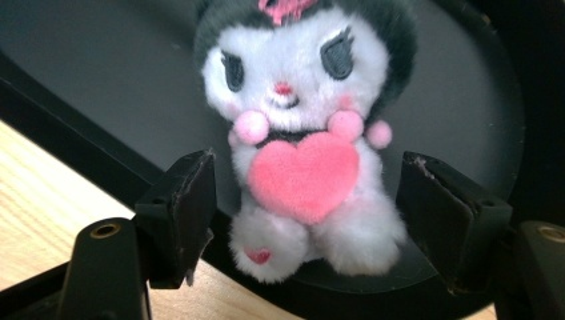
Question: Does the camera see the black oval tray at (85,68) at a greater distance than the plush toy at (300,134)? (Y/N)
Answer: Y

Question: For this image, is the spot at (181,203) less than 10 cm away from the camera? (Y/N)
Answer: Y

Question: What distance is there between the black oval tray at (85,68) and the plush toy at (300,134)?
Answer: 106 mm

